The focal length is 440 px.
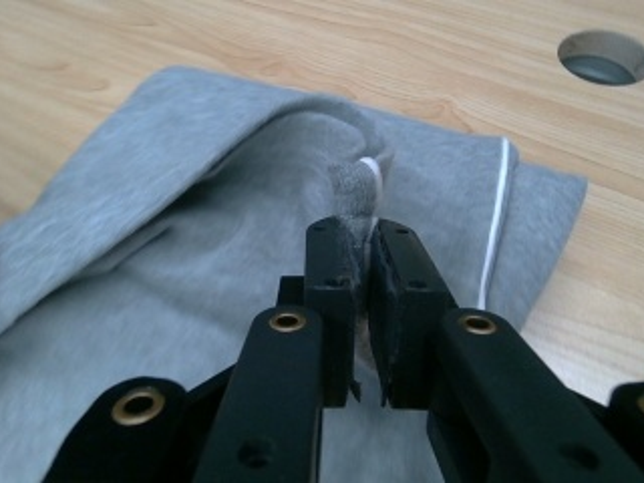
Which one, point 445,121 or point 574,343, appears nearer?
point 574,343

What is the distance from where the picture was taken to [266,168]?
177 millimetres

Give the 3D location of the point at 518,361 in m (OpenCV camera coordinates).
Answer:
(0.028, 0.017, 0.063)

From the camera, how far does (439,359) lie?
2.89 inches

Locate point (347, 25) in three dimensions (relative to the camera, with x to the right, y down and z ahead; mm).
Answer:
(16, -142, 285)

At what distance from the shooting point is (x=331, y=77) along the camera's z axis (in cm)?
26.0

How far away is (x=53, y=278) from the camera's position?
149 millimetres

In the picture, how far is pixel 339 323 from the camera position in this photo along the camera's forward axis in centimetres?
7.8

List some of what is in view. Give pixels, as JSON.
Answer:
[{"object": "white cord", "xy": [498, 214]}]

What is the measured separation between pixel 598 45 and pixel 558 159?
0.106 metres

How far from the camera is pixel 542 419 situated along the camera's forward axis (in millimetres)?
52

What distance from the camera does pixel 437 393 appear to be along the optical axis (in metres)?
0.077

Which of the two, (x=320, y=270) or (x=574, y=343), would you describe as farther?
(x=574, y=343)

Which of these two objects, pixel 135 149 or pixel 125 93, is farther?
pixel 125 93

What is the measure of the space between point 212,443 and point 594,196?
0.210 m

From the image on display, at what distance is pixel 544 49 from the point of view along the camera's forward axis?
0.842 feet

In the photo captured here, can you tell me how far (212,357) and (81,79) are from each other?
0.724 ft
